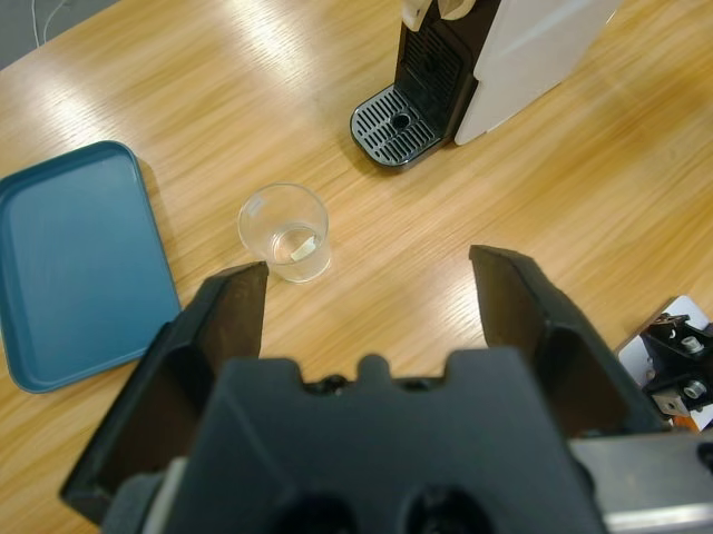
[request] What depth would a depth sensor at the camera report for pixel x=332, y=245 in centimeters?
[reply] 35.0
[request] What depth would a depth sensor at the camera report for pixel x=407, y=166 in centimeters?
[reply] 35.4
[request] What depth would a depth sensor at the camera report for pixel x=45, y=199 in centimeters?
[reply] 34.8
[request] What depth would a depth sensor at the camera report for pixel x=5, y=405 in centimeters?
[reply] 30.8
[request] What depth would a depth sensor at the camera report for pixel x=414, y=175 in centimeters?
[reply] 36.7
[request] What depth would a depth sensor at the camera report for pixel x=71, y=19 in centimeters?
[reply] 128.0
[request] Give me the range from the camera to pixel x=660, y=285. Give it in centimeters.
[reply] 35.0
[request] If you stretched a string from pixel x=5, y=405 straight to pixel x=660, y=285, how long would it be in centimeters?
[reply] 67.8
